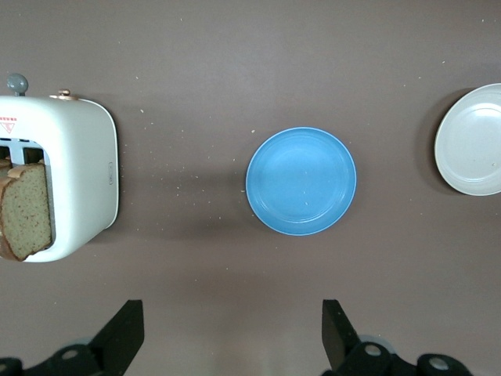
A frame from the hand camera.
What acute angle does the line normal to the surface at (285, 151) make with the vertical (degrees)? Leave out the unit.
5
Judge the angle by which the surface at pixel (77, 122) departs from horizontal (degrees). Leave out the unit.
89
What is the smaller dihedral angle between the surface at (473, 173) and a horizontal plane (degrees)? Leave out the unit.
1
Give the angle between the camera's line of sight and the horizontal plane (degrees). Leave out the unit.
76
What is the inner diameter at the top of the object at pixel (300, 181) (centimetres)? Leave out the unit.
19
